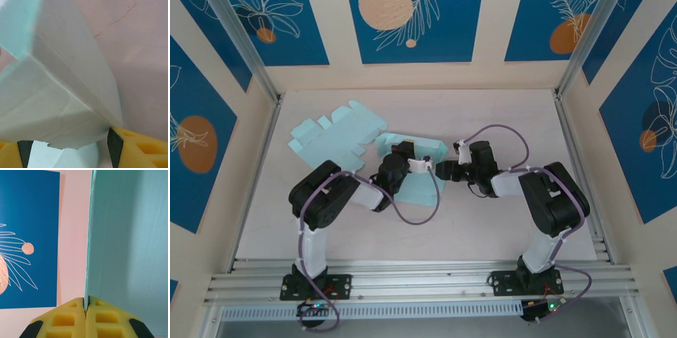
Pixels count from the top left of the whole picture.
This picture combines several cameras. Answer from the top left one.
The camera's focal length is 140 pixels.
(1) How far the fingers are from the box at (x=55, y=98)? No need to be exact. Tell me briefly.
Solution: The Euclidean distance from the gripper fingertips to the box at (x=55, y=98) is 5 cm.
